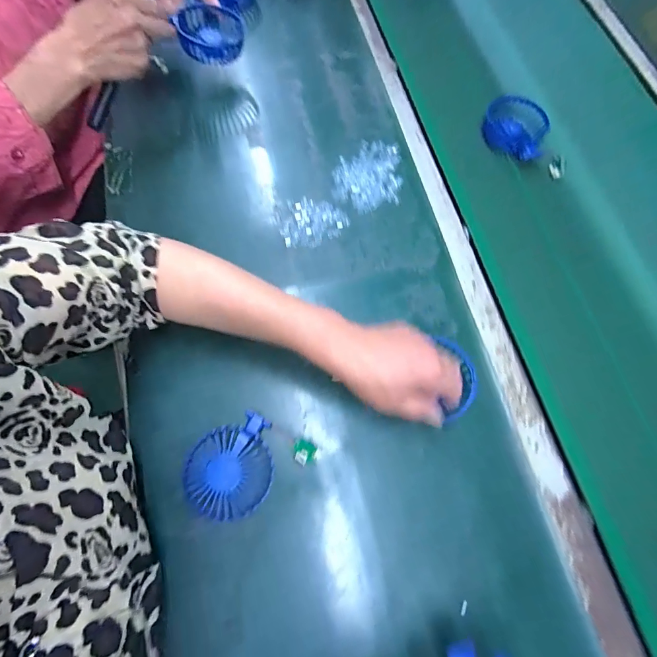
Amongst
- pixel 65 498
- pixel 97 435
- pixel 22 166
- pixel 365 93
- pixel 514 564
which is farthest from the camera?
pixel 365 93

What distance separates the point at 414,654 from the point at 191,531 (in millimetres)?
228

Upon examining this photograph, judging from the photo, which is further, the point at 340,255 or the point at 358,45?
the point at 358,45

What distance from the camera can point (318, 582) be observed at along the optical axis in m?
0.357

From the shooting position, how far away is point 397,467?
0.394m

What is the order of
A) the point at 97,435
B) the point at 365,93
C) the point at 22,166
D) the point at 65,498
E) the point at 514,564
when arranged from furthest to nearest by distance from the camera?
the point at 365,93, the point at 22,166, the point at 514,564, the point at 97,435, the point at 65,498

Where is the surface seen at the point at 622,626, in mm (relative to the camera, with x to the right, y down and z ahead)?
(279, 282, 356)

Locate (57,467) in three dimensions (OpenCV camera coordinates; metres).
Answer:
(-0.188, 0.096, 0.262)

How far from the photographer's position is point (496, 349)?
0.440 metres

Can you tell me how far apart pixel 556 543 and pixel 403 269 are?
323mm

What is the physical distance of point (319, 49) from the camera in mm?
598

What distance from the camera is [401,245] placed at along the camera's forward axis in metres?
0.475

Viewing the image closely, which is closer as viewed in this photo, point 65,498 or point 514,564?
point 65,498

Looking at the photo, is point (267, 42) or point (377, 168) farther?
point (267, 42)

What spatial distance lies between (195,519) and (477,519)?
277 mm

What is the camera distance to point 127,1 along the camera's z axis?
41.5cm

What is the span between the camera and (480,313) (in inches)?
17.82

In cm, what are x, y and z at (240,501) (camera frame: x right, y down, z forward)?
(-8.3, 16.3, 35.6)

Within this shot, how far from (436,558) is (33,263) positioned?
415 millimetres

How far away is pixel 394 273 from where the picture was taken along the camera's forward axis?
46.3 centimetres

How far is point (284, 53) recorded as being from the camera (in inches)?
23.59

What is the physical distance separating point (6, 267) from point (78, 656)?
0.243m

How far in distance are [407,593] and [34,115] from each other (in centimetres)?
63.7
